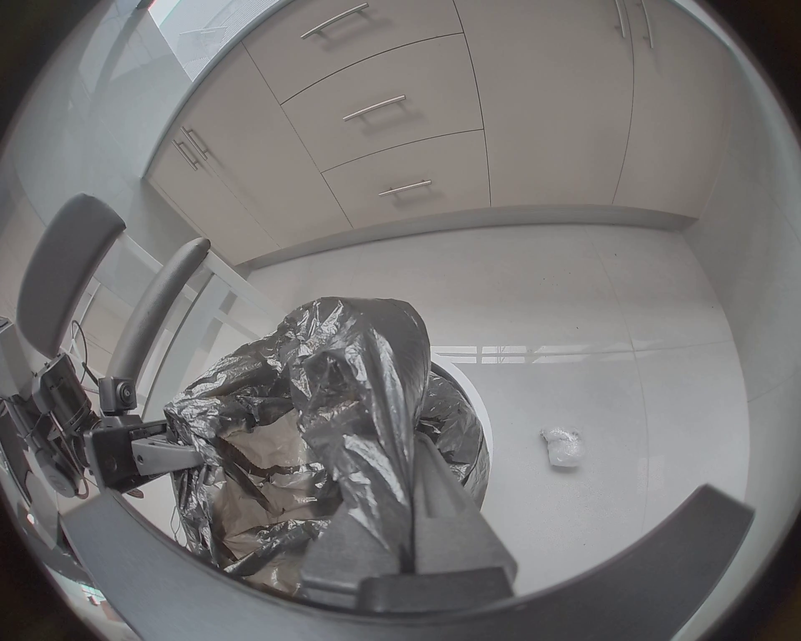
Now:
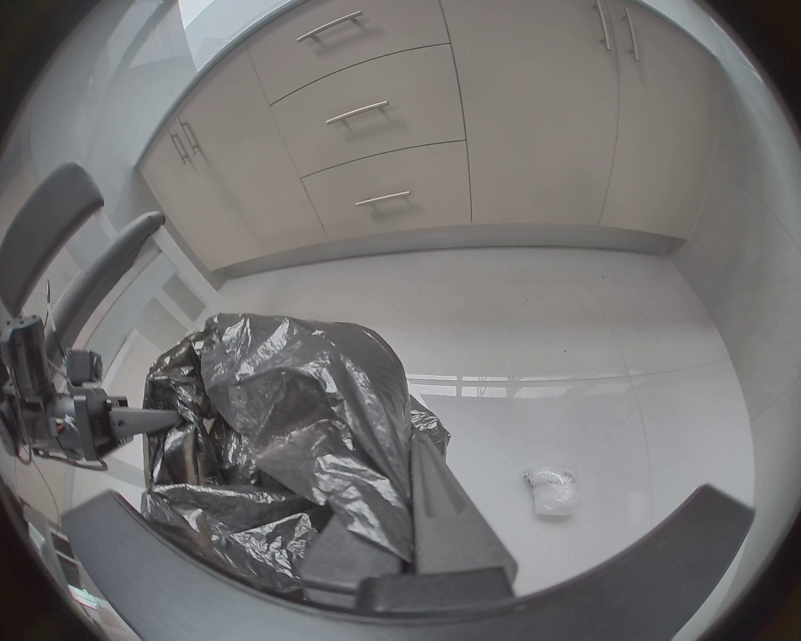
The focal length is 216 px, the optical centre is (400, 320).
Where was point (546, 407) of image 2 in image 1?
[559, 377]
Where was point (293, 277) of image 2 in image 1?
[320, 264]
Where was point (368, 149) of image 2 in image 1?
[387, 142]
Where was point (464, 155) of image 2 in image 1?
[483, 143]
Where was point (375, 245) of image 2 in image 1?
[397, 228]
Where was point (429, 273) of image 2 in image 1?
[453, 255]
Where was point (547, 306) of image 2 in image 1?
[563, 285]
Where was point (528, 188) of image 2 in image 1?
[545, 173]
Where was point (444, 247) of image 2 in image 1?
[464, 227]
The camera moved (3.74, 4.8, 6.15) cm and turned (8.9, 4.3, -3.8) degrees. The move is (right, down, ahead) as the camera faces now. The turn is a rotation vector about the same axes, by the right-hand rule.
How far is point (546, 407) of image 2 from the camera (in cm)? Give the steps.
Same point in image 1: (559, 377)
Lens distortion: too large to triangulate
Estimated depth ≈ 32.6 cm
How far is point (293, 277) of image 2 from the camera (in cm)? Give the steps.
Same point in image 1: (320, 264)
Lens distortion: small
Corrected for the turn = (320, 264) rotated by (-8.9, -4.3, 3.8) degrees = (307, 292)
Disparity in y = 292 - 277 = 15 px
Pixels from centre = 292 - 320 = -28 px
Depth = (focal length * move down - pixels from centre * move ahead) / disparity = (216 * 4.8 - (-28) * 6.15) / 15 = (1036.8 - (-172.2)) / 15 = 1209 / 15 = 80.6 cm
